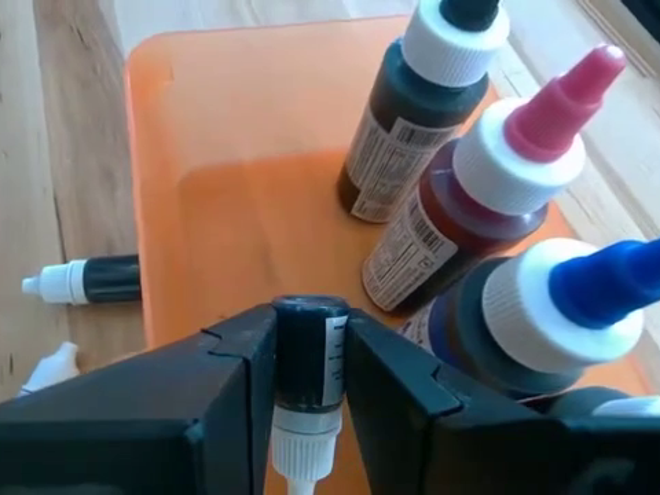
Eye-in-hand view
Using the red-labelled bottle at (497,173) as the origin, is the white cap at (554,345) up or down along the image's vertical axis? down
Does the gripper move away from the red-labelled bottle when it travels right? Reply YES or NO. NO.
Toward which side of the image, left or right, must the white cap at (554,345) move to be horizontally centred? left
